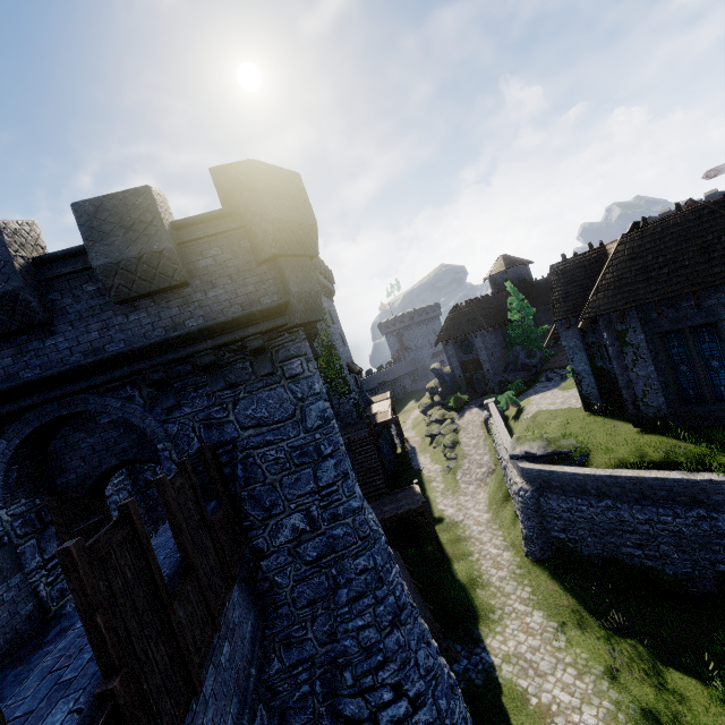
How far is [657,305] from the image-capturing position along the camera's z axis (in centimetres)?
1530

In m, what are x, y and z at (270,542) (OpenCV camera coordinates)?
(-1.96, 3.81, 7.68)

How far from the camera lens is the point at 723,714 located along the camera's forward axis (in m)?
10.2

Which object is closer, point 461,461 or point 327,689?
point 327,689

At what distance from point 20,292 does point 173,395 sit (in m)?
2.97

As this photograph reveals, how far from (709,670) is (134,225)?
64.3 feet

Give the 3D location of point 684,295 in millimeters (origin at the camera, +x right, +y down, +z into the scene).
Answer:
(13322, -2786, 14984)

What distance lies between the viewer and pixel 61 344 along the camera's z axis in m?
6.70

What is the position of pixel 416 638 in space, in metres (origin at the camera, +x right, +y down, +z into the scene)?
(1.21, 6.19, 8.14)

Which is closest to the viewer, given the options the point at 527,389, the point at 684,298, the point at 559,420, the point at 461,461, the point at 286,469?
the point at 286,469

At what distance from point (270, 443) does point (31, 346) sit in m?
4.69

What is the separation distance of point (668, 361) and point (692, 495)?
601 cm

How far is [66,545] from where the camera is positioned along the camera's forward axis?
2.89 metres

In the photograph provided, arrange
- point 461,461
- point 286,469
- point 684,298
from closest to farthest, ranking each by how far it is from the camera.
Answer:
point 286,469
point 684,298
point 461,461

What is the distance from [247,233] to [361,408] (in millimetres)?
31689

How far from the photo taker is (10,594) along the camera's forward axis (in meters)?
6.40

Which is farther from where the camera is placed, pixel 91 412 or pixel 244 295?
pixel 91 412

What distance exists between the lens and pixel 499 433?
25891 mm

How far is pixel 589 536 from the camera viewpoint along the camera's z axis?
1532 cm

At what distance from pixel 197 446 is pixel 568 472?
15.6 metres

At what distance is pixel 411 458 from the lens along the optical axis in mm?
37906

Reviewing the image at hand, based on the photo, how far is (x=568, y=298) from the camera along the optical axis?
2103cm

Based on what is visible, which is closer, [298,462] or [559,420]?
[298,462]
